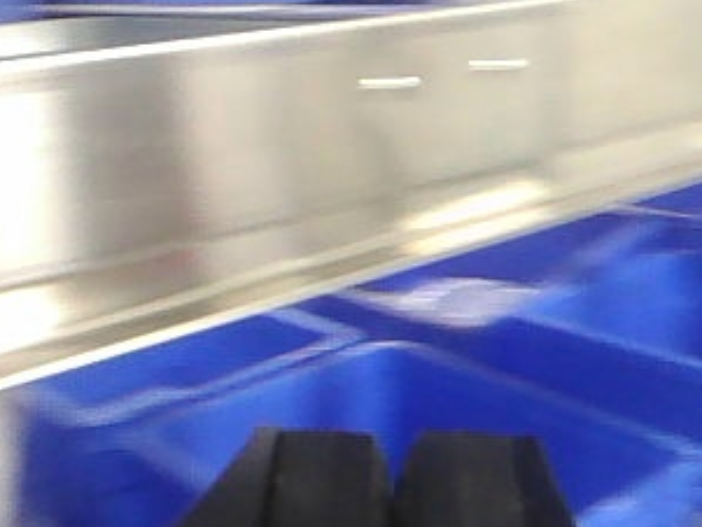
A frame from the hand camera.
Work out how far the surface at [57, 96] is from the surface at [651, 92]. Report lengths in metres. No need to be exact. Format: JSON
=> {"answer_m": 0.33}
Does the surface at [651, 92] sit beyond the 0.9 m mark from the camera? Format: JSON
=> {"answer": false}
Q: distance between the surface at [38, 190] and the surface at [206, 106] in metres? No need to be exact. Format: JSON
=> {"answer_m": 0.07}
From the camera's point of view, which is nearer: the surface at [698, 266] or the surface at [38, 190]? Format: JSON
=> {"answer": "surface at [38, 190]"}
How far is the surface at [542, 374] away from the surface at [698, 266] in metres? No need to be exact. Format: JSON
=> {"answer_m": 0.28}
Is the camera closer to the surface at [542, 374] than to the surface at [206, 106]? Format: JSON
=> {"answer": false}
Say which is more distant from the camera: the surface at [330, 103] or the surface at [57, 96]. Format: JSON
=> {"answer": "surface at [330, 103]"}
